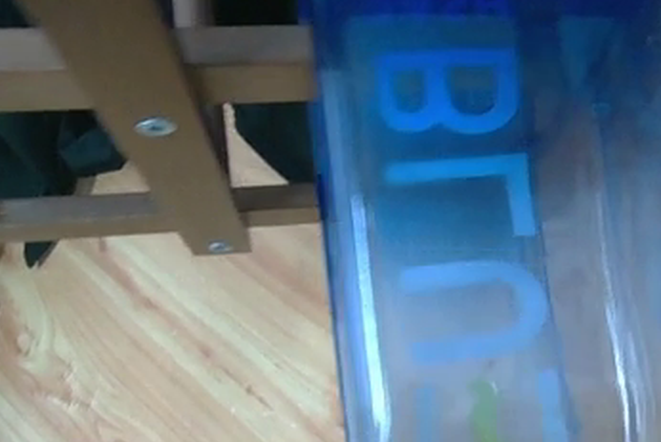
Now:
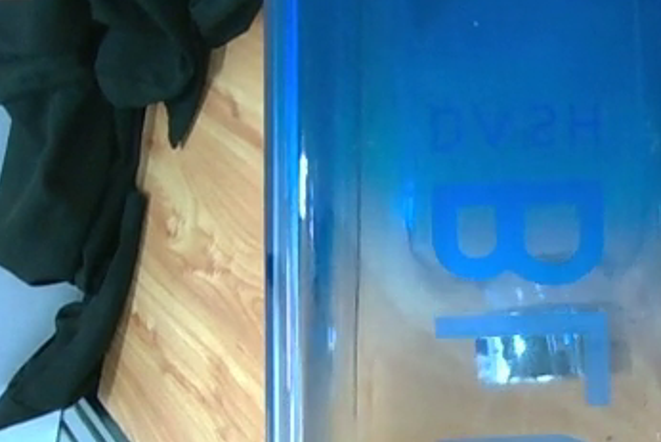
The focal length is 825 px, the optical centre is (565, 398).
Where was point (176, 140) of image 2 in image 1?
[33, 259]
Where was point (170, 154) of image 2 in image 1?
[25, 270]
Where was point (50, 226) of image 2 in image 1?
out of view
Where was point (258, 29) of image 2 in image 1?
[132, 173]
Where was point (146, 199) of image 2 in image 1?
out of view
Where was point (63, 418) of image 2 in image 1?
out of view
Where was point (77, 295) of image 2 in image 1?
out of view
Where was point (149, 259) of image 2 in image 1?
out of view
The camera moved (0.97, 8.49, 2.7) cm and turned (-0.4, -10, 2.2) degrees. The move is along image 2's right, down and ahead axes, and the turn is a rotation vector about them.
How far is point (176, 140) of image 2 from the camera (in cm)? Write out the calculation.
Same point in image 1: (33, 259)
Lens distortion: too large to triangulate
Estimated depth ≈ 51.2 cm
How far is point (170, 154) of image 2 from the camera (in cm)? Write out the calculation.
Same point in image 1: (25, 270)
Lens distortion: too large to triangulate
Estimated depth ≈ 52.6 cm
